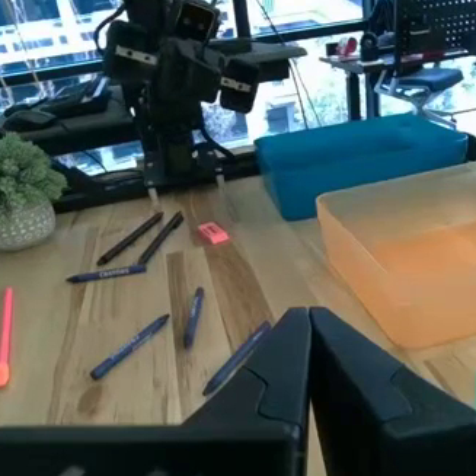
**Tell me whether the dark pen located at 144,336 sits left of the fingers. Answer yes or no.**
Yes

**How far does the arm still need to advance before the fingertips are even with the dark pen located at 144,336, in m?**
0.260

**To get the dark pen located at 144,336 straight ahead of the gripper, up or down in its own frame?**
down

